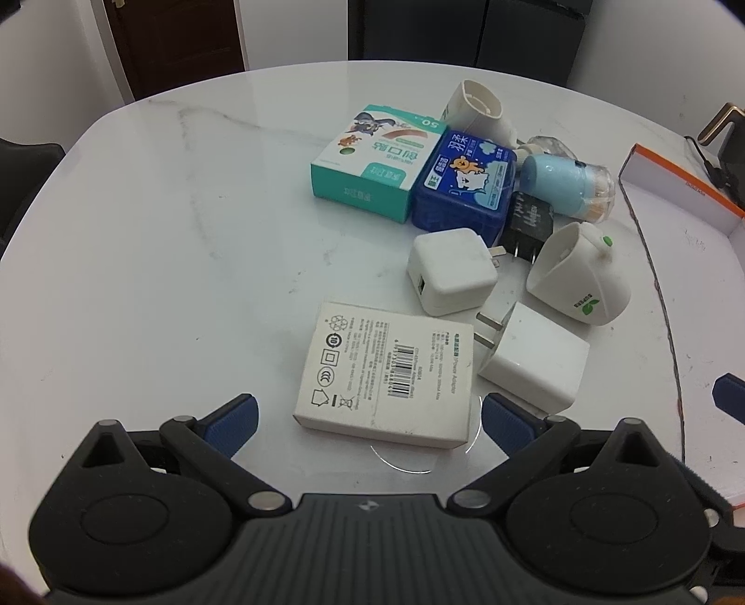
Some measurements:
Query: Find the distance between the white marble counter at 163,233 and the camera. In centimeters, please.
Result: 21.9 centimeters.
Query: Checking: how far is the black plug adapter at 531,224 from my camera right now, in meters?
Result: 0.205 meters.
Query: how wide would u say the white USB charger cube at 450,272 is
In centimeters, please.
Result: 4.7 centimeters.
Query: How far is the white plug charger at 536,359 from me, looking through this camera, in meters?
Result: 0.157 meters.
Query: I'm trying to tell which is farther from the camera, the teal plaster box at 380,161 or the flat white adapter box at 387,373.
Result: The teal plaster box.
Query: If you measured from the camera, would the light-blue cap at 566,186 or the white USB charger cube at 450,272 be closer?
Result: The white USB charger cube.
